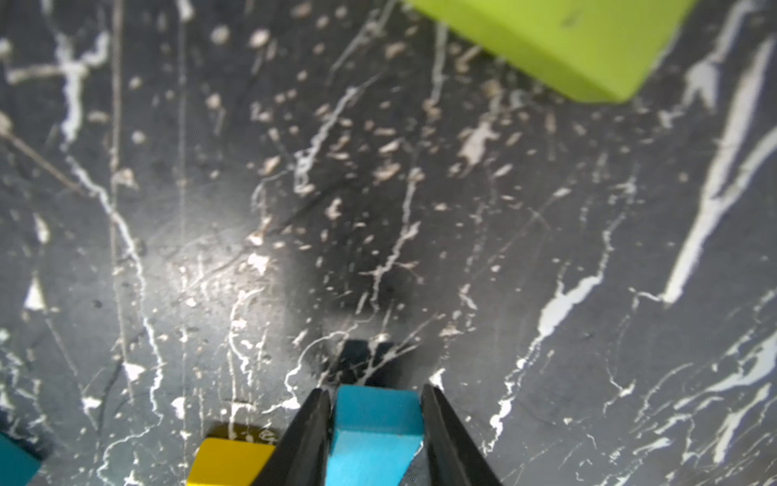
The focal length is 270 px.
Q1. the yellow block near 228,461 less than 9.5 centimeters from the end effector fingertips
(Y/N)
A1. Y

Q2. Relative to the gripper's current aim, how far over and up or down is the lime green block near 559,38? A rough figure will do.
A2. Shift 3 centimeters right and 10 centimeters up.

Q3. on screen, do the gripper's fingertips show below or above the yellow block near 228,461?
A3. The gripper's fingertips appear above the yellow block near 228,461 in the image.

